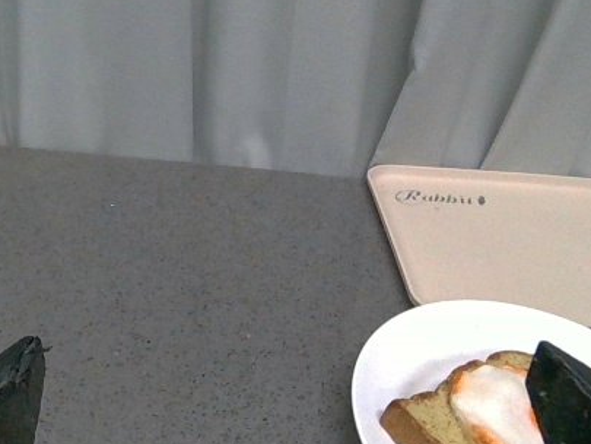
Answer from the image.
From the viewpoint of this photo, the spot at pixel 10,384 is 3.1 in away.
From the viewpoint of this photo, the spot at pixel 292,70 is 24.8 in away.
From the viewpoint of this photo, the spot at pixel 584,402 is 3.4 in away.
